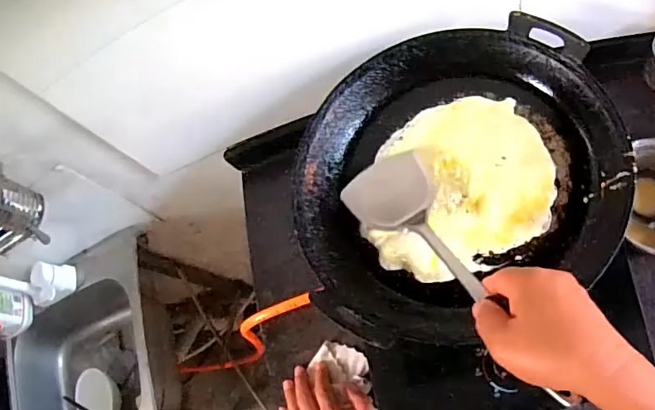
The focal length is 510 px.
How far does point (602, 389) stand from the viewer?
0.941 feet

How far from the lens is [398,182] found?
56.5 cm

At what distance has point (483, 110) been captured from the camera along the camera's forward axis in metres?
0.58

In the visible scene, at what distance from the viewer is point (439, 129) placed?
585mm

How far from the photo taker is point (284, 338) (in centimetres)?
73.4

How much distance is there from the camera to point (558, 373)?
30.3cm

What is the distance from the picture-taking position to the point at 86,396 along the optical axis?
984 millimetres

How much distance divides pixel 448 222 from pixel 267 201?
0.35 m

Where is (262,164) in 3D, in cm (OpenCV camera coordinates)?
(-10.4, -6.4, 80.5)

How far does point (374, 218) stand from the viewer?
55.0cm

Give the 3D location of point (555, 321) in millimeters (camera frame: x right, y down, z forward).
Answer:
(151, 77, 309)

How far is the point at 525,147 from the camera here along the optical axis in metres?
0.54

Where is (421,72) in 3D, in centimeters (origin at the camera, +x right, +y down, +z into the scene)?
(10.6, -16.3, 60.5)
